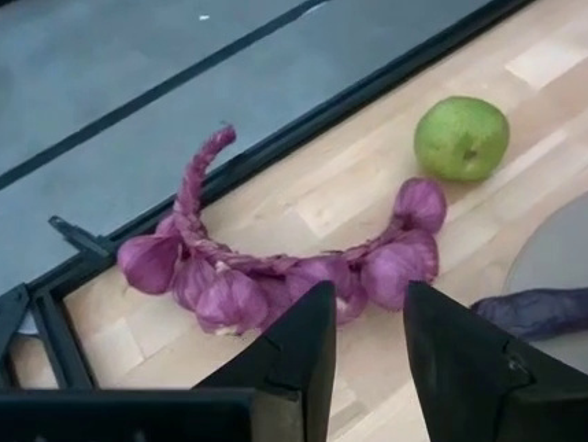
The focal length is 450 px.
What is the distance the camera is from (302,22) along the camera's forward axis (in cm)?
203.6

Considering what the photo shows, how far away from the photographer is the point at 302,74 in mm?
1849

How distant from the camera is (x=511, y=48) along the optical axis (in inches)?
19.38

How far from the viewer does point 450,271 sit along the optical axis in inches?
14.65

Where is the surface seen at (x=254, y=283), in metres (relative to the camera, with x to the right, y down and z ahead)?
(-0.028, 0.044, 0.317)

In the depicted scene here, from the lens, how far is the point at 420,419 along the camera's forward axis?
1.042 feet

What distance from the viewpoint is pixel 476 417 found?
0.213 ft

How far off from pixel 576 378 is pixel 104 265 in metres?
0.420

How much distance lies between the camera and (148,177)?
1697 mm

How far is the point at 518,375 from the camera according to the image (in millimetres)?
59

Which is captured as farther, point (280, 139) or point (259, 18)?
point (259, 18)

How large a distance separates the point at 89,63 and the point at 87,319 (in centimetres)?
205.4

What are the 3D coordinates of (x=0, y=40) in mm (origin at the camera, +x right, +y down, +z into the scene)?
(-1490, -918, 2366)

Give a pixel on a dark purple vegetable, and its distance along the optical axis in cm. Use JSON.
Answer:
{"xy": [568, 308], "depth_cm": 30.8}

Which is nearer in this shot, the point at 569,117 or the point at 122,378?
the point at 122,378

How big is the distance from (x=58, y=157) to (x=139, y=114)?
35.8 cm

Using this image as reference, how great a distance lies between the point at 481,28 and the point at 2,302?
1.864 ft

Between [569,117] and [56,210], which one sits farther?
[56,210]
